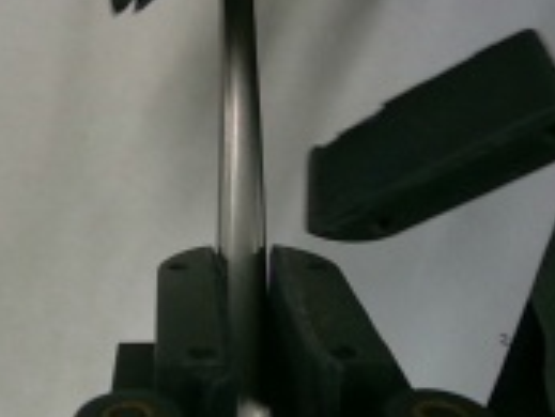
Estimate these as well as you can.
(1) Quick one: depth of the surface at (537, 370), in centimeters? Return JSON.
Solution: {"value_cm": 24.3}
(2) Tell me the distance between the surface at (91, 325) and the surface at (40, 226). In centimeters, please. Return JSON.
Solution: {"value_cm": 2.5}
(3) What's the distance from my viewpoint to the surface at (518, 197), in centimeters? Return JSON.
Solution: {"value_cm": 18.8}
(4) How long would a straight line from the surface at (518, 197) to the surface at (537, 370) be, in centimeters? Return JSON.
Solution: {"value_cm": 8.3}
